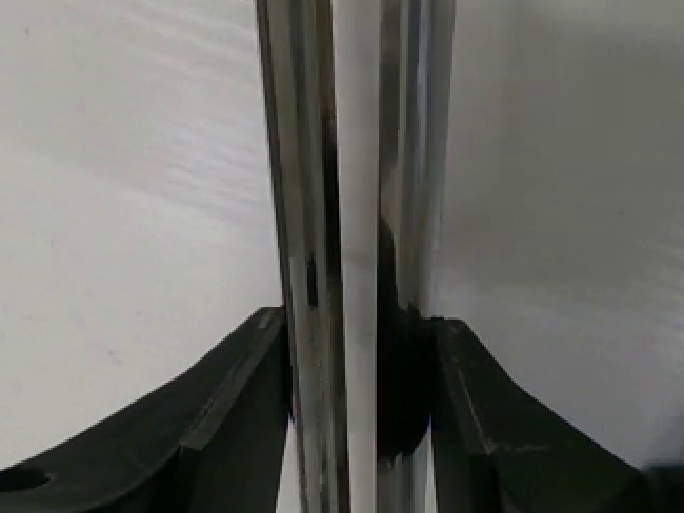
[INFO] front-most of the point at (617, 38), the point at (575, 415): The point at (617, 38).
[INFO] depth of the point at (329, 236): 13.1 cm.
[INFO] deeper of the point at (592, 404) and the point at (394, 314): The point at (592, 404).
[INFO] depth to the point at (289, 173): 12.6 cm.
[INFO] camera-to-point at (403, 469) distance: 13.9 cm.
